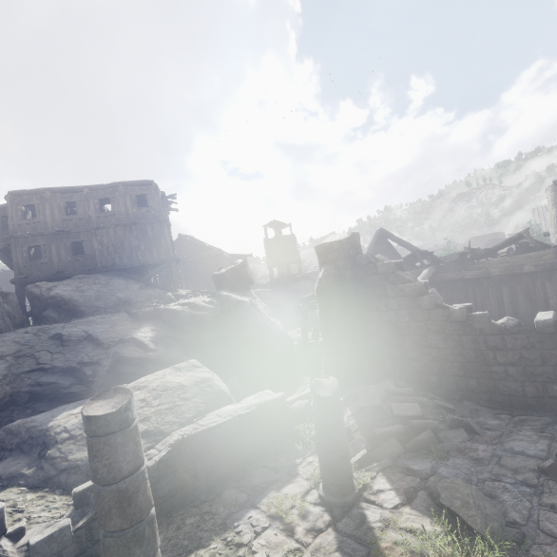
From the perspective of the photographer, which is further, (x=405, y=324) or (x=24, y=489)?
(x=405, y=324)

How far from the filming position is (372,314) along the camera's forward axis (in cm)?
1057

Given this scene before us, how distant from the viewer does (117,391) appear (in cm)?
350

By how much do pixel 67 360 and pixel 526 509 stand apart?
14355 mm

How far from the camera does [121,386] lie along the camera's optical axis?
3.57 metres

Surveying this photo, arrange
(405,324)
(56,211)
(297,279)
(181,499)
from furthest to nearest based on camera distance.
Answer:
(297,279)
(56,211)
(405,324)
(181,499)

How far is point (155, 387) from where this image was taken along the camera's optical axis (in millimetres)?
9746

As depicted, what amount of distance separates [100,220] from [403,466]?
72.7 feet

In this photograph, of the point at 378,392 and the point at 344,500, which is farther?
the point at 378,392

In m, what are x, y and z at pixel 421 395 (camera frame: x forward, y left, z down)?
(8.72, -4.13, 3.40)

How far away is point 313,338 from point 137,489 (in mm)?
16286

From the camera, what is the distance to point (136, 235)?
2131cm

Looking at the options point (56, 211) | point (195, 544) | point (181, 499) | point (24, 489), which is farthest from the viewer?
point (56, 211)

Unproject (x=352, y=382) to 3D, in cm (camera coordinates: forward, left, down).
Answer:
(1047, -255, 362)

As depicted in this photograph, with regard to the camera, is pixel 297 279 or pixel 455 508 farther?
pixel 297 279

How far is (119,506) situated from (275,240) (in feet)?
132

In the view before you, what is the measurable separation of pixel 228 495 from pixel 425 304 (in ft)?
24.0

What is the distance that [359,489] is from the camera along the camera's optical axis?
5867mm

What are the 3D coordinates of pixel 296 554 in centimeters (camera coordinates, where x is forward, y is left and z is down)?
(470, -28, 434)

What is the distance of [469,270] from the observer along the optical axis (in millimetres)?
13796

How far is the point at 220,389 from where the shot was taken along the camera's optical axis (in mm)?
9954

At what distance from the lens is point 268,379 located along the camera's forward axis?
15514mm

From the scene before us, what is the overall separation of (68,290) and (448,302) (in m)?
20.4
